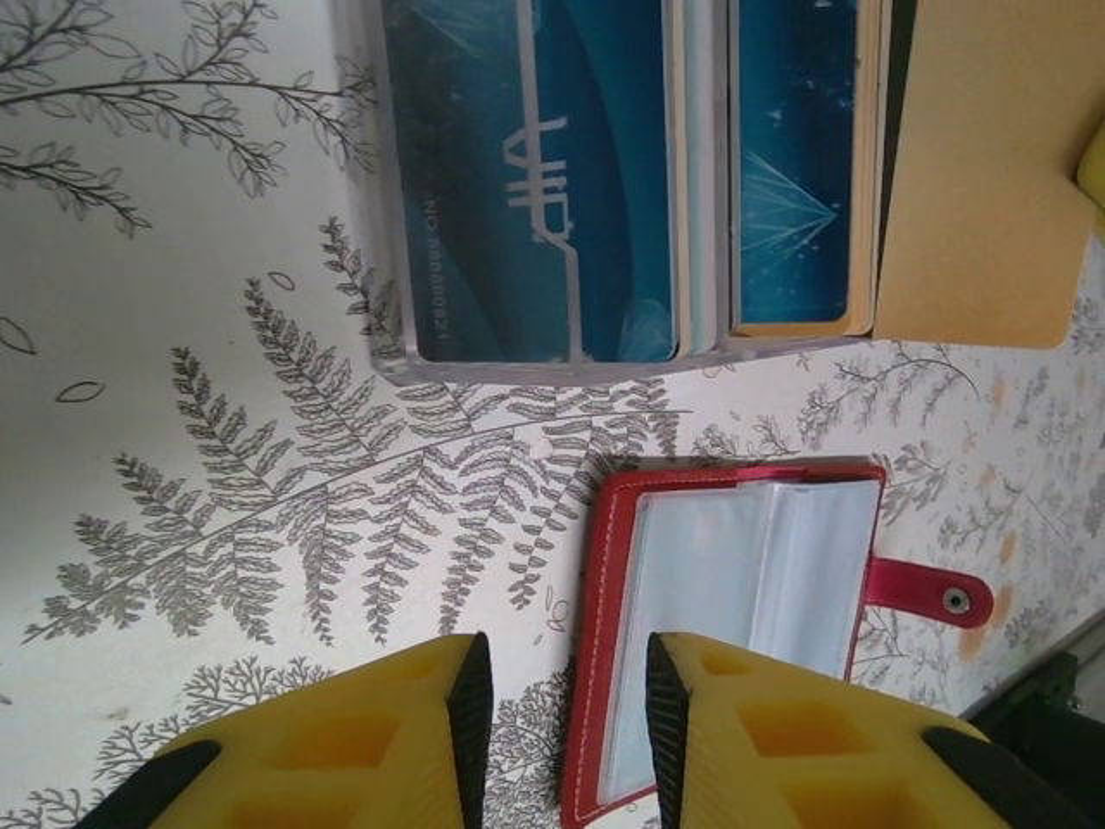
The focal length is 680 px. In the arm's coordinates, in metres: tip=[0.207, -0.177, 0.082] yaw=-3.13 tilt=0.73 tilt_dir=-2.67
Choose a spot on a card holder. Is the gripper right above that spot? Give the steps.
Card holder: pixel (750, 556)
Going straight down, the gripper lands at: (368, 537)
Error right in the image ≈ 0.124 m
Error up in the image ≈ -0.031 m
Image right, in the arm's axes = (cos(yaw), sin(yaw)) = (cos(-3.13), sin(-3.13)) = (-1.000, -0.012)
Image up, in the arm's axes = (-sin(yaw), cos(yaw)) = (0.012, -1.000)
Move = error right × image right + error up × image up = 0.124 × (-1.000, -0.012) + (-0.031) × (0.012, -1.000) = (-0.124, 0.030) m
New position = tip + move = (0.207, -0.177) + (-0.124, 0.030) = (0.083, -0.147) m
Length of the move = √((-0.124)² + 0.030²) = 0.128 m
Lined up (within 0.02 m)? 0.128 ≥ 0.02, so no
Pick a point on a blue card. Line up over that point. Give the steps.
Blue card: pixel (527, 104)
Going straight down, the gripper lands at: (368, 537)
Error right in the image ≈ 0.014 m
Error up in the image ≈ 0.083 m
Image right, in the arm's axes = (cos(yaw), sin(yaw)) = (cos(-3.13), sin(-3.13)) = (-1.000, -0.012)
Image up, in the arm's axes = (-sin(yaw), cos(yaw)) = (0.012, -1.000)
Move = error right × image right + error up × image up = 0.014 × (-1.000, -0.012) + 0.083 × (0.012, -1.000) = (-0.013, -0.083) m
New position = tip + move = (0.207, -0.177) + (-0.013, -0.083) = (0.194, -0.260) m
Length of the move = √((-0.013)² + (-0.083)²) = 0.084 m
Lined up to begin with (within 0.02 m)? 0.084 ≥ 0.02, so no
